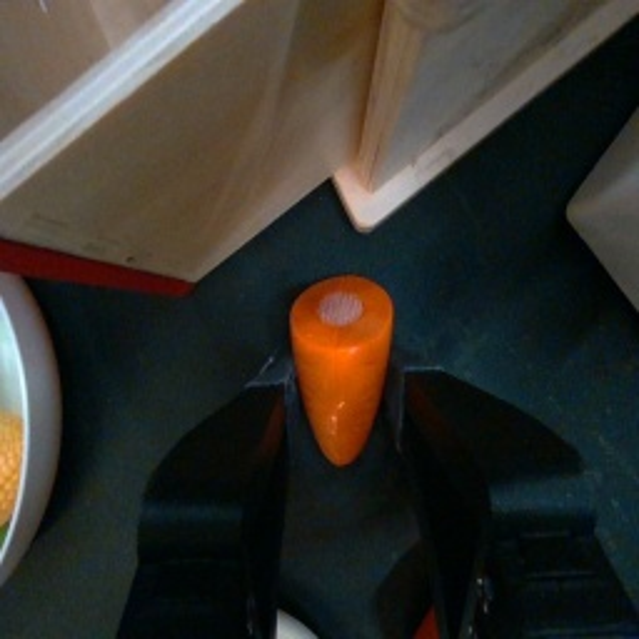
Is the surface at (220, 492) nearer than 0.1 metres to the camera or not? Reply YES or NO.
YES.

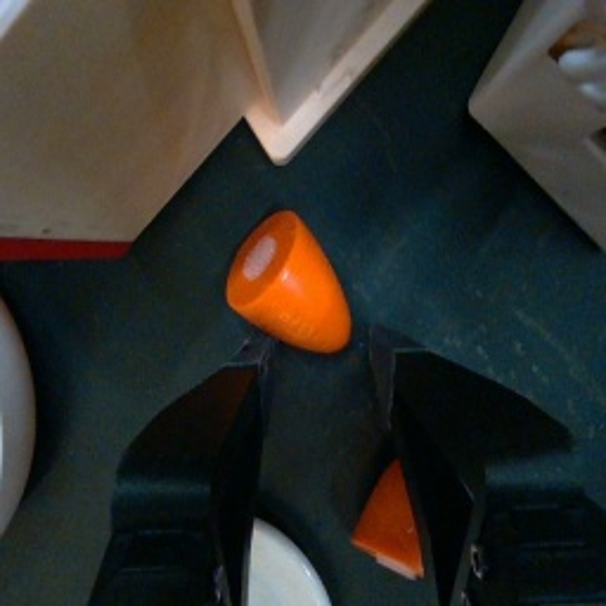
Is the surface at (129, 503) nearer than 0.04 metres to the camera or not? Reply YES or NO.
NO.

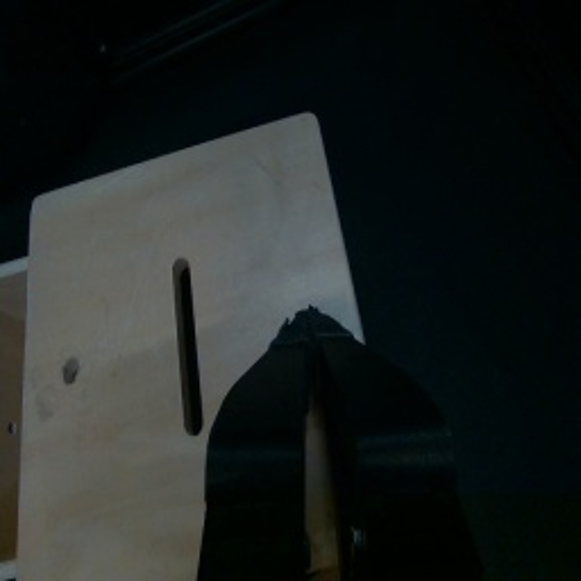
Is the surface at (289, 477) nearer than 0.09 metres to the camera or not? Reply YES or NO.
YES.

